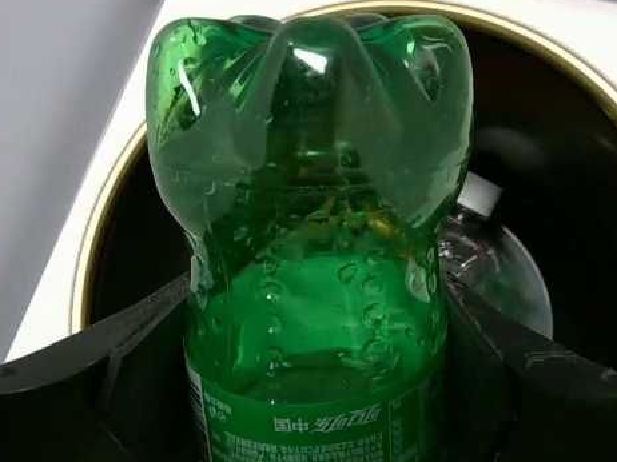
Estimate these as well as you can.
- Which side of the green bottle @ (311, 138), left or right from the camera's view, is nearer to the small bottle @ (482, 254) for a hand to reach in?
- right
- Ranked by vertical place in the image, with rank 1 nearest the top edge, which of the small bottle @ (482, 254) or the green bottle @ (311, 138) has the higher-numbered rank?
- the small bottle
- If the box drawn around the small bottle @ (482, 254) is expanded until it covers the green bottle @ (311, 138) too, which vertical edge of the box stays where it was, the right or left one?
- right
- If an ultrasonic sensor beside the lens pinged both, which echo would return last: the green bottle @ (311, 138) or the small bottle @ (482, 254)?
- the small bottle
